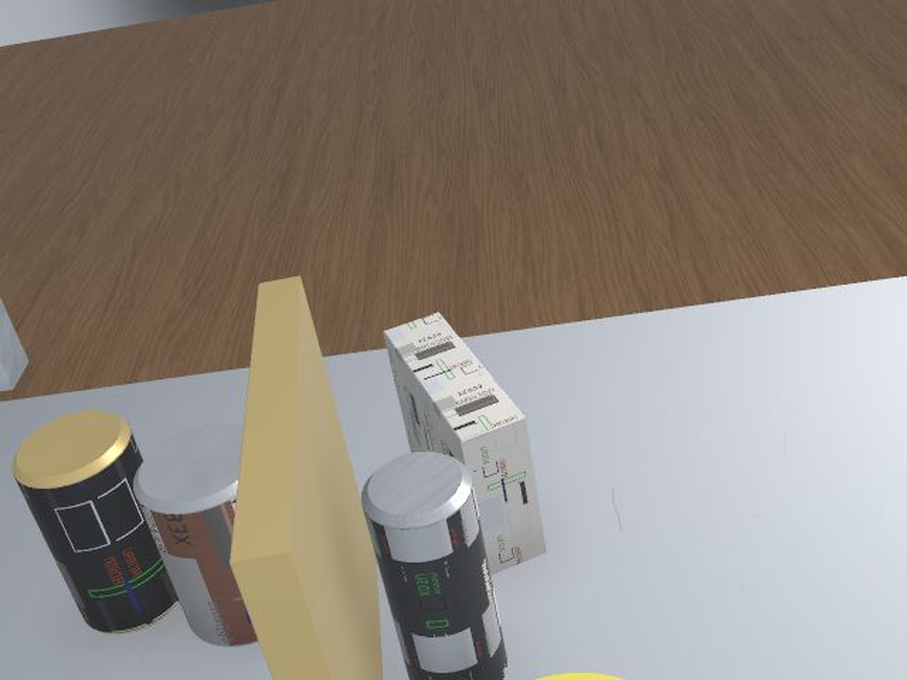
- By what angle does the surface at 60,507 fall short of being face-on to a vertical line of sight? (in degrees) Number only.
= 90
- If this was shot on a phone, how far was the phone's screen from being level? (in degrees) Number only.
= 57
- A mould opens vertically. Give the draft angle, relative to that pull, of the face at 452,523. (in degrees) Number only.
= 1
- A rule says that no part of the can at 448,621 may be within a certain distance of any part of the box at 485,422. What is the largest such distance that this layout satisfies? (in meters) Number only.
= 0.043
